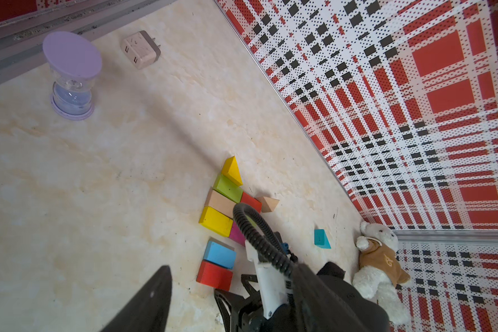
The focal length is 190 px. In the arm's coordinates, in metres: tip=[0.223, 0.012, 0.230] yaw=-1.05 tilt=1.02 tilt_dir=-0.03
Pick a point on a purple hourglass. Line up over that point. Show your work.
Purple hourglass: pixel (71, 76)
Going straight down, the gripper lands at: (125, 254)
Error right in the picture ≈ -0.092 m
Error up in the picture ≈ 0.151 m
Picture right, in the arm's axes = (cos(yaw), sin(yaw)) = (cos(-1.05), sin(-1.05)) = (0.498, -0.867)
Picture up, in the arm's axes = (-sin(yaw), cos(yaw)) = (0.867, 0.498)
Move = error right * picture right + error up * picture up = -0.092 * (0.498, -0.867) + 0.151 * (0.867, 0.498) = (0.085, 0.155) m
Target = tip + move = (0.223, 0.012) + (0.085, 0.155) = (0.308, 0.167) m
Length of the move = sqrt(0.085^2 + 0.155^2) = 0.177 m
Lined up before moving (within 0.02 m)? 0.177 >= 0.02, so no
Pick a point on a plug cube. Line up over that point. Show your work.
Plug cube: pixel (142, 49)
Going straight down, the gripper lands at: (125, 254)
Error right in the picture ≈ -0.031 m, after correcting for the viewing angle (in raw pixels, the point is right of the landing spot)
Error up in the picture ≈ 0.285 m
Picture right, in the arm's axes = (cos(yaw), sin(yaw)) = (cos(-1.05), sin(-1.05)) = (0.498, -0.867)
Picture up, in the arm's axes = (-sin(yaw), cos(yaw)) = (0.867, 0.498)
Move = error right * picture right + error up * picture up = -0.031 * (0.498, -0.867) + 0.285 * (0.867, 0.498) = (0.232, 0.169) m
Target = tip + move = (0.223, 0.012) + (0.232, 0.169) = (0.455, 0.181) m
Length of the move = sqrt(0.232^2 + 0.169^2) = 0.287 m
Lined up before moving (within 0.02 m)? 0.287 >= 0.02, so no
